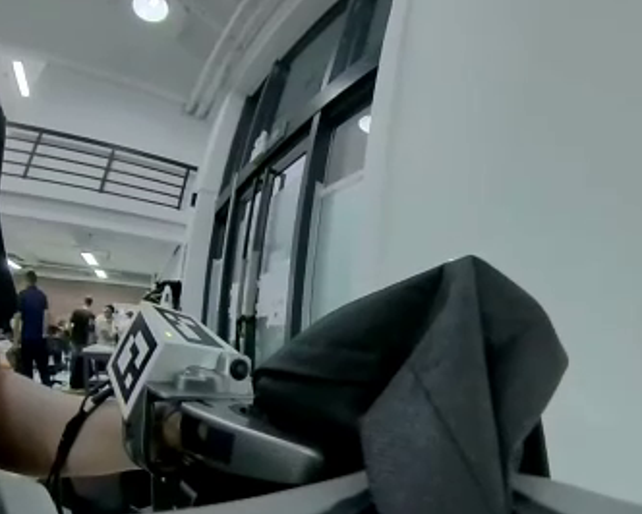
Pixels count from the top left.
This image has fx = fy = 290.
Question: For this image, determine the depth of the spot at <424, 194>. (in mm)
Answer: Somewhere near 704 mm.

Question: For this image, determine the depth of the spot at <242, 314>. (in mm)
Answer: Somewhere near 2259 mm.

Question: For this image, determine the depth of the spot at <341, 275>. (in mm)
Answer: Somewhere near 1486 mm.

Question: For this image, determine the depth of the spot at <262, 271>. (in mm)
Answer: Somewhere near 2334 mm.

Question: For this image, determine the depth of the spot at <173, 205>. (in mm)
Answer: Somewhere near 4666 mm.

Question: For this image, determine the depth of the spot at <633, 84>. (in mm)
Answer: Somewhere near 326 mm.

